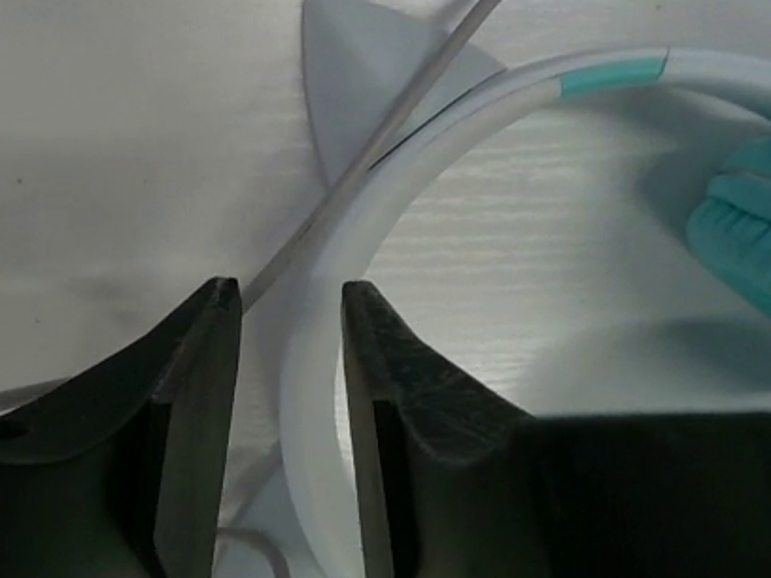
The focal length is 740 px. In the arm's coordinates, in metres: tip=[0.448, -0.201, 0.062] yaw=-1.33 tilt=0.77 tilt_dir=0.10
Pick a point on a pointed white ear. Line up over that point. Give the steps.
Pointed white ear: at (361, 50)
Where the gripper would land: (270, 254)
Offset right in the picture ≈ 0.024 m
Offset up in the picture ≈ 0.053 m
Picture right, in the arm's axes = (cos(yaw), sin(yaw)) = (cos(-1.33), sin(-1.33)) = (0.238, -0.971)
Picture up, in the arm's axes = (-sin(yaw), cos(yaw)) = (0.971, 0.238)
Move = offset right × picture right + offset up × picture up = 0.024 × (0.238, -0.971) + 0.053 × (0.971, 0.238) = (0.057, -0.011) m
New position = tip + move = (0.448, -0.201) + (0.057, -0.011) = (0.505, -0.212) m
Distance to move = √(0.057² + (-0.011)²) = 0.058 m
Already lined up (within 0.02 m)? 0.058 ≥ 0.02, so no
